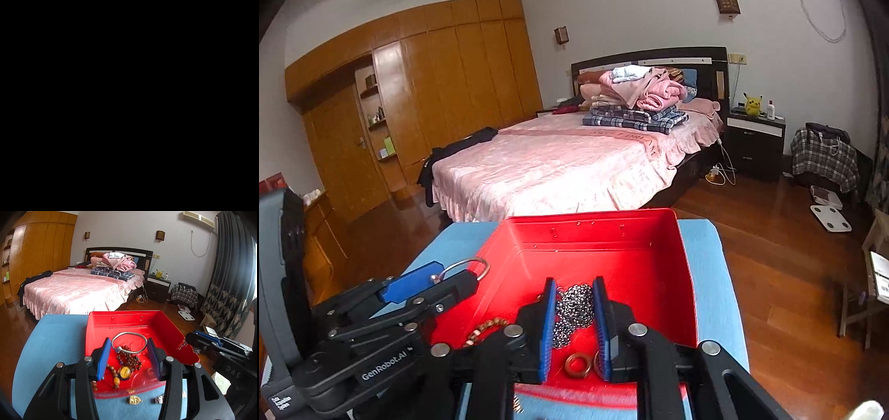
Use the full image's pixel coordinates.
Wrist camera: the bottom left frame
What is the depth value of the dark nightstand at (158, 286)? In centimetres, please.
184.3 centimetres or so.
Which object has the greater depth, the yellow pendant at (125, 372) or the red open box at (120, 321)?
Looks like the red open box.
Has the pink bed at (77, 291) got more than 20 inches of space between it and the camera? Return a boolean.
true
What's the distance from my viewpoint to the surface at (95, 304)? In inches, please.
The surface at (95, 304) sits about 29.2 inches away.
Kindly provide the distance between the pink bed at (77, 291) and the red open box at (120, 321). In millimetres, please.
Estimated: 554 millimetres.
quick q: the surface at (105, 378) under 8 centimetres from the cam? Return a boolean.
false
